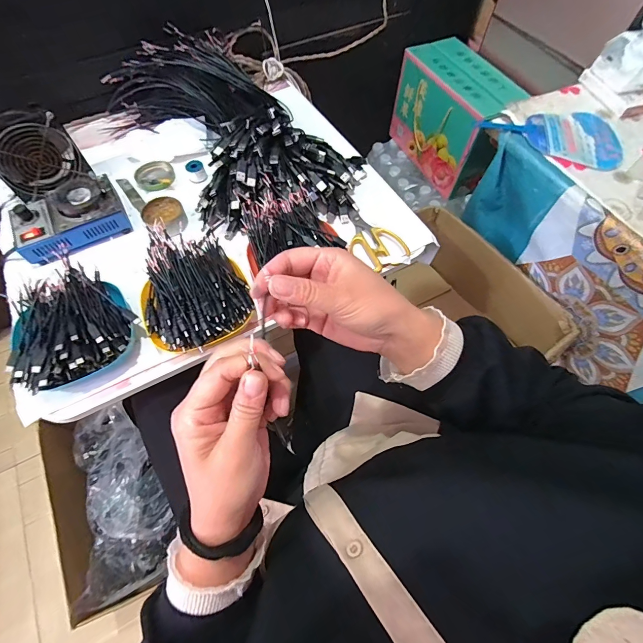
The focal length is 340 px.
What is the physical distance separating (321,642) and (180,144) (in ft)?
2.356

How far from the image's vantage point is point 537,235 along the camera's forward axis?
662 millimetres

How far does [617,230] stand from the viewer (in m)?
0.532

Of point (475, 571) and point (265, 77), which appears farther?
point (265, 77)

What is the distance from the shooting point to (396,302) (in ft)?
0.911

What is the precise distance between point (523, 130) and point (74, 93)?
835 millimetres

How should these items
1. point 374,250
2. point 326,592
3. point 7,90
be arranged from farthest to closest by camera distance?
point 7,90 → point 374,250 → point 326,592

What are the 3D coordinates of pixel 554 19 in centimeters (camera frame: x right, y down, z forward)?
(49.0, -63.6, 72.2)

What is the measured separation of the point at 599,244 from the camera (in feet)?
1.842

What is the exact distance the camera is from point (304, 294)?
256 mm

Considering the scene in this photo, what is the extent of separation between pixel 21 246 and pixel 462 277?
0.879 meters

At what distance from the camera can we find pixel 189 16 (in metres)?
0.648

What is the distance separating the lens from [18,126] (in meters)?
0.497

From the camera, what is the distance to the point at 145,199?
0.582m

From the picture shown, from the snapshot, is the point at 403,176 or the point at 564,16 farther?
the point at 403,176

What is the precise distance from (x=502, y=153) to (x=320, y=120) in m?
0.357

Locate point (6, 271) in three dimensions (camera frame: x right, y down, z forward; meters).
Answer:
(-0.473, -0.076, 0.515)

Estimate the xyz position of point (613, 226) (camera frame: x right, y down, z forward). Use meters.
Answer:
(0.456, -0.148, 0.536)

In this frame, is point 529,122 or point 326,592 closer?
point 326,592

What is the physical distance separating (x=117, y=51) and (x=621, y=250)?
935 millimetres

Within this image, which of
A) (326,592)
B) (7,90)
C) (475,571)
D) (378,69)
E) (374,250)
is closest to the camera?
(475,571)

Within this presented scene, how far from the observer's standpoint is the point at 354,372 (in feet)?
1.731

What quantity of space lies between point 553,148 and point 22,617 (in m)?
1.395
